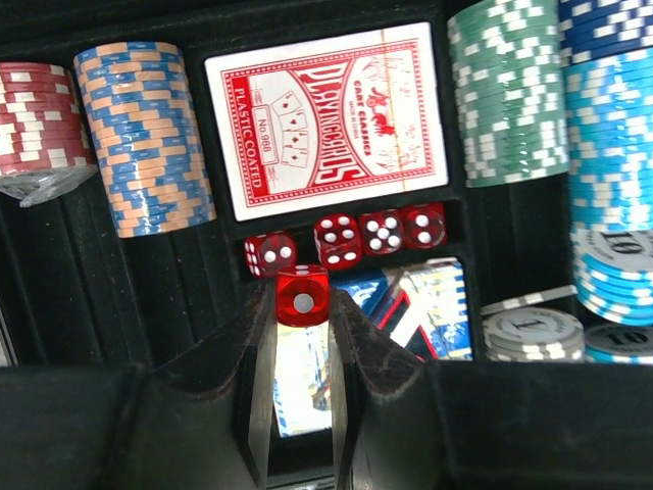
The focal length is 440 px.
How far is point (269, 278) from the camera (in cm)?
17.6
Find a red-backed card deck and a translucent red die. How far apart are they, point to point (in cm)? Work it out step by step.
Red-backed card deck: at (327, 106), depth ≈ 17.7 cm
Translucent red die: at (425, 232), depth ≈ 18.6 cm
Offset across the image ≈ 6.5 cm
Depth offset = 18.6 − 17.7 = 0.9 cm
Distance = √(offset across the image² + depth offset²) = √(6.5² + 0.9²) = 6.6 cm
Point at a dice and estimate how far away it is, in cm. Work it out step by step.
Pixel: (269, 249)
Edges: (246, 260), (295, 249)
Apparent span = √((295 − 246)² + (260 − 249)²) = 50 px
Real span ≈ 2.1 cm
Depth = focal length × real span ÷ apparent span = 440 × 2.1 ÷ 50 = 18.5 cm
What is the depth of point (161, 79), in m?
0.156
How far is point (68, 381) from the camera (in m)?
0.034
